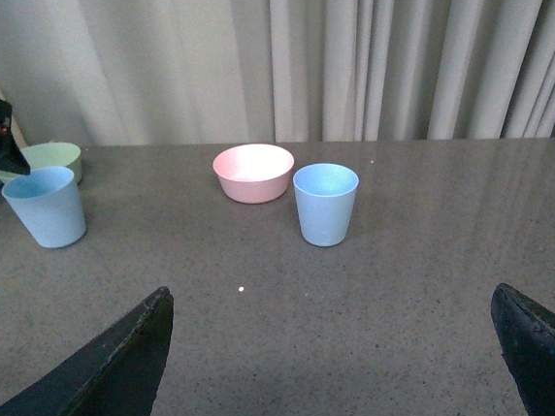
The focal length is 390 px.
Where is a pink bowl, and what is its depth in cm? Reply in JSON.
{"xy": [252, 171], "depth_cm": 62.4}
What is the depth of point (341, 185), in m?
0.48
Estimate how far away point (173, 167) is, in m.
0.65
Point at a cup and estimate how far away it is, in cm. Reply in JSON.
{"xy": [325, 185], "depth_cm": 49.3}
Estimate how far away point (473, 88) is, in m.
0.70
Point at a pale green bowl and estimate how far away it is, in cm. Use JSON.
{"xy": [56, 153], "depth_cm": 63.6}
